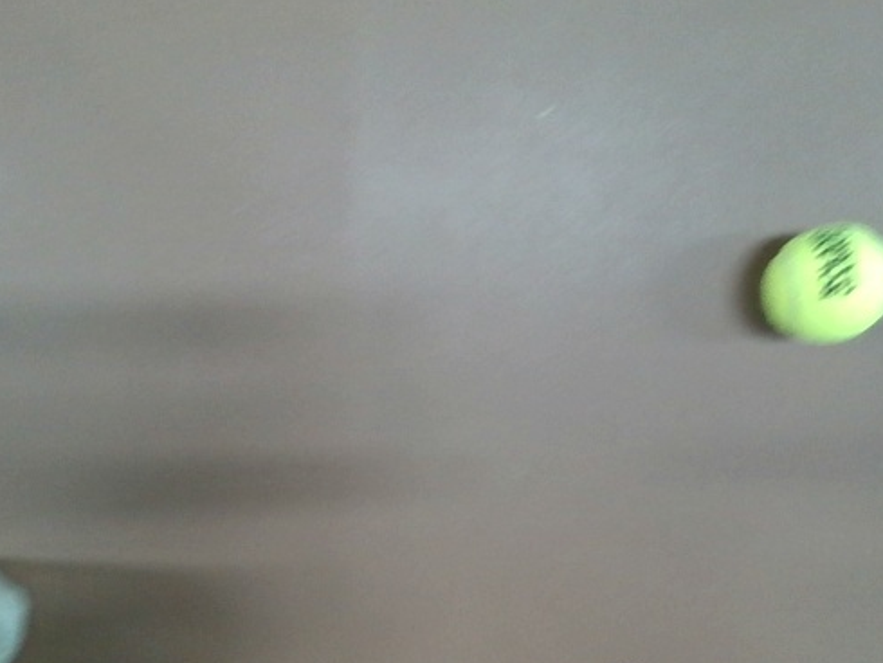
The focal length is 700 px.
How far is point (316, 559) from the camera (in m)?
0.45
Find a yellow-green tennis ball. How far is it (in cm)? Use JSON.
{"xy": [829, 285], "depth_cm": 38.1}
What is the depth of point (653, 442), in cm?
45.5
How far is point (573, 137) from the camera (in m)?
0.40
